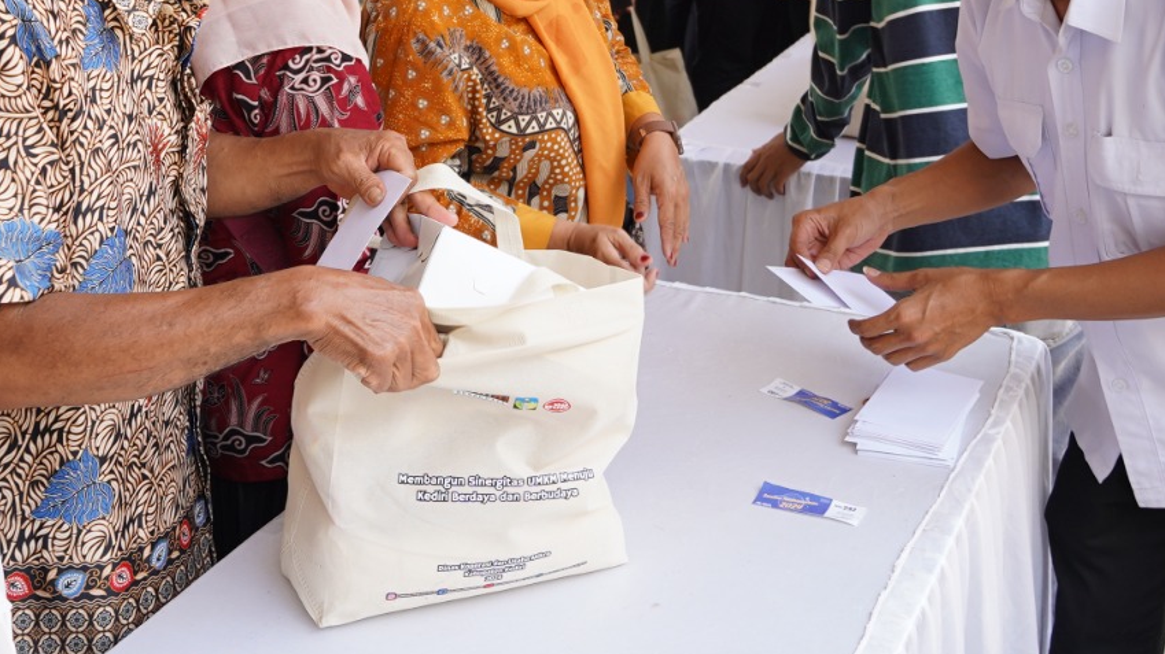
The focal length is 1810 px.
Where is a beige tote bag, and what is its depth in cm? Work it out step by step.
Location: (471, 435)
Edges: (330, 623), (593, 263)
Span in the image = sqrt((593 - 330)^2 + (623 - 263)^2) = 446 px
Actual span: about 42.2 cm
Distance from the camera = focal length * actual span / span in the image = 1810 * 42.2 / 446 = 171.3 cm
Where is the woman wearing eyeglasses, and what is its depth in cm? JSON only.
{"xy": [523, 13], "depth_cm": 242.0}
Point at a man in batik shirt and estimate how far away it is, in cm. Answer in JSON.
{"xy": [110, 169], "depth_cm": 177.4}
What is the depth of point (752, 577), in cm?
181.1
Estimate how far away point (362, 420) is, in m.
1.677
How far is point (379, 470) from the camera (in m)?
1.685
